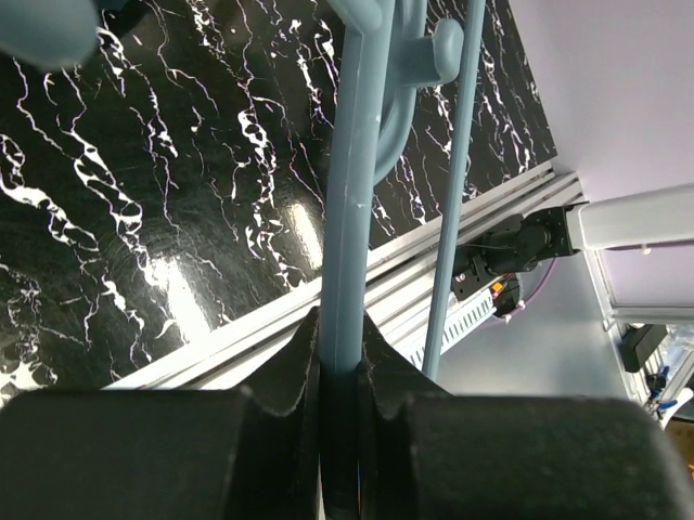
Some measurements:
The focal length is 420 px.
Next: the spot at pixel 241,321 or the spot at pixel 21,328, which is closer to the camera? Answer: The spot at pixel 21,328.
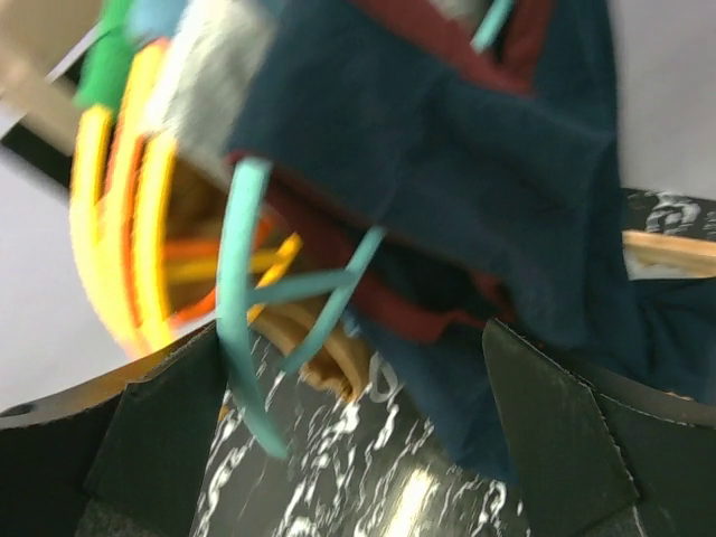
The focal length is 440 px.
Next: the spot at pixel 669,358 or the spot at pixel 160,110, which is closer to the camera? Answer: The spot at pixel 160,110.
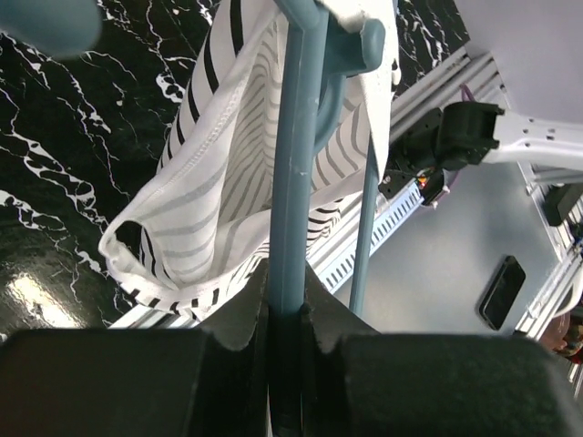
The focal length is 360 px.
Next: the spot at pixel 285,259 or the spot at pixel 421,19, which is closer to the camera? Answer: The spot at pixel 285,259.
